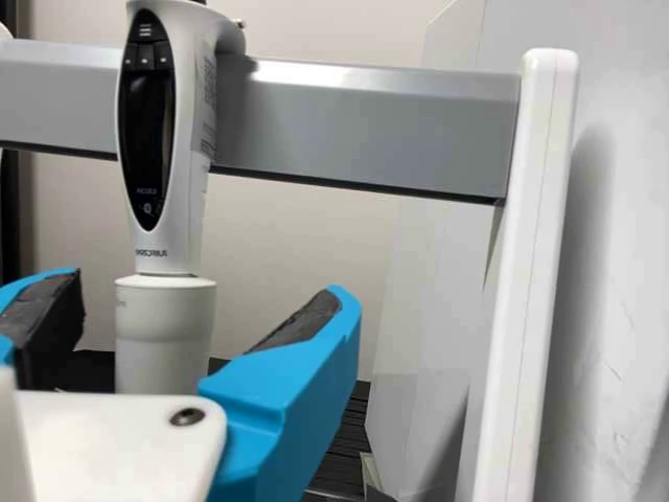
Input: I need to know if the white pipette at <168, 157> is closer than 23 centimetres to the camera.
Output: yes
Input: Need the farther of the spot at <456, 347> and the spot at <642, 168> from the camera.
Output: Farther: the spot at <456, 347>
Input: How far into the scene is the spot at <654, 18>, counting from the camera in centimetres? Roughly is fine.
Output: 17 centimetres from the camera.
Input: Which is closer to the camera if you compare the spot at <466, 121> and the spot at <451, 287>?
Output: Looks like the spot at <466, 121>.
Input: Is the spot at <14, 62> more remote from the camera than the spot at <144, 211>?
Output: yes
